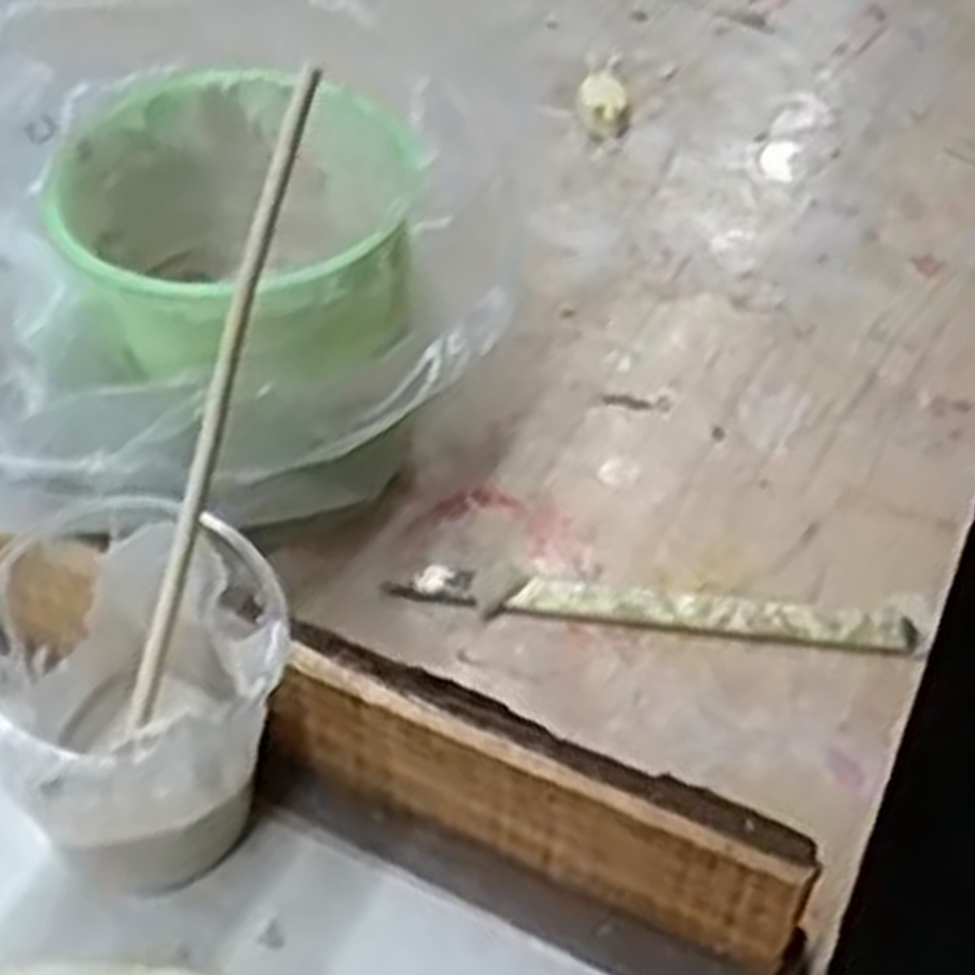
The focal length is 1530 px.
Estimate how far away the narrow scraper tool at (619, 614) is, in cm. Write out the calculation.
Edges: (386, 584), (922, 634)
Physical size parallel to the image plane: about 15.0 cm
Size in pixels = sqrt((922 - 386)^2 + (634 - 584)^2) = 538 px
Depth = focal length * physical size / size in pixels = 1530 * 15.0 / 538 = 42.7 cm
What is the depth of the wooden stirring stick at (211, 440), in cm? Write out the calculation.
Edges: (307, 66), (131, 733)
Physical size parallel to the image plane: about 15.0 cm
Size in pixels = sqrt((307 - 131)^2 + (733 - 66)^2) = 690 px
Depth = focal length * physical size / size in pixels = 1530 * 15.0 / 690 = 33.3 cm
